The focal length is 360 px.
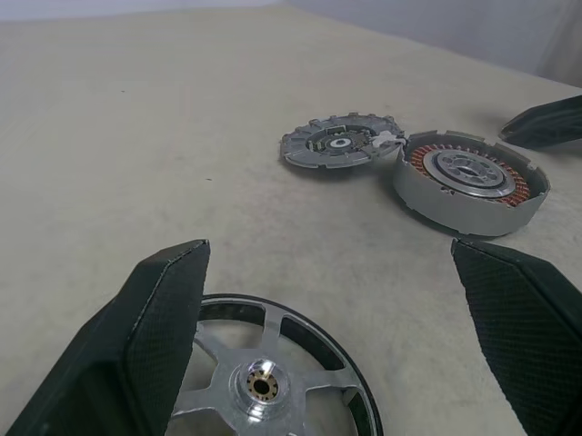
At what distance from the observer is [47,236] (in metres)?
0.174

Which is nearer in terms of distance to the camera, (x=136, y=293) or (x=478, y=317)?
(x=136, y=293)

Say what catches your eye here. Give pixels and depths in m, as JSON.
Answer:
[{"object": "spoked rotor", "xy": [263, 381], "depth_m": 0.105}]

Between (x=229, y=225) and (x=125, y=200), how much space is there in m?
0.061

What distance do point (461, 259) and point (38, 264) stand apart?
0.559 ft

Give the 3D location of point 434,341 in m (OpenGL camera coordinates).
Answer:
(0.060, -0.051, -0.151)

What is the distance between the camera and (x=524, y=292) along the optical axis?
0.233 feet

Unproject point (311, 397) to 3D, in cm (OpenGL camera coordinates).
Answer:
(0.7, -6.2, -12.5)

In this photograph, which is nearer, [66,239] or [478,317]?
[478,317]

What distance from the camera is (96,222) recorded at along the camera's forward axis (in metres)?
0.185

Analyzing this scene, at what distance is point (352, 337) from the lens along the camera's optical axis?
5.86 inches

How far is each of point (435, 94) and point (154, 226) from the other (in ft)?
1.114

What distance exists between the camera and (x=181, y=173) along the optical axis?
22.4 centimetres

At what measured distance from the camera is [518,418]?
0.073 meters

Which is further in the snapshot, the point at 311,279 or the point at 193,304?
the point at 311,279

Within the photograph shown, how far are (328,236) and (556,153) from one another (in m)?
0.248

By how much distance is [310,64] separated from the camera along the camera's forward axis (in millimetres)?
436

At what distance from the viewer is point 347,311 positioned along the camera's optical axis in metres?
0.158
